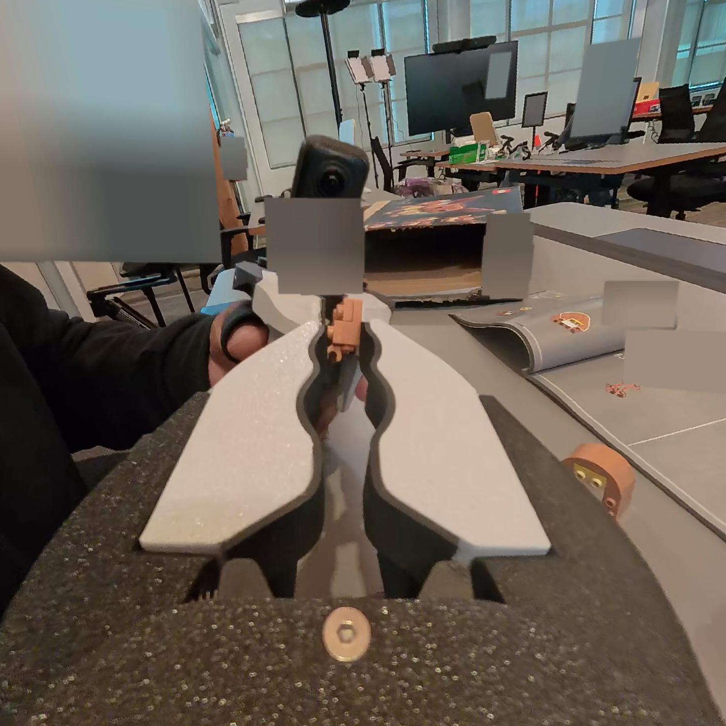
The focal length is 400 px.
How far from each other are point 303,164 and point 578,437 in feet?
0.814

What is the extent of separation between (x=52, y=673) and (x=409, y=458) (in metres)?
0.059

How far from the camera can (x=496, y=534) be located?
6.7cm

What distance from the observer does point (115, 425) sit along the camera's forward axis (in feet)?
1.103

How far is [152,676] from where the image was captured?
0.149ft

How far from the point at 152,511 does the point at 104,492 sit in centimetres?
1.0

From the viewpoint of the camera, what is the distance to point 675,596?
0.183 metres

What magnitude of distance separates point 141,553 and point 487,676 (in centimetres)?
5.1

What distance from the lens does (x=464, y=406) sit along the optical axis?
0.093m

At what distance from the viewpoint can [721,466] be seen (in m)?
0.236

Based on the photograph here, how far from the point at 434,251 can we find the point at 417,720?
0.701m

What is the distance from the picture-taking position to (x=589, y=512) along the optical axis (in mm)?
72

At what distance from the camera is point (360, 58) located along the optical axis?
417.1 cm

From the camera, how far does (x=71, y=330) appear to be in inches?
13.64

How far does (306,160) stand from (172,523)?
0.231 metres

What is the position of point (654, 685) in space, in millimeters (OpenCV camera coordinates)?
(35, 39, 52)

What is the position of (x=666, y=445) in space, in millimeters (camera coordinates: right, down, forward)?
(183, 50, 254)

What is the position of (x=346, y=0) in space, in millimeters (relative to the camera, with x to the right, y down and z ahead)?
(-118, -2516, 2750)
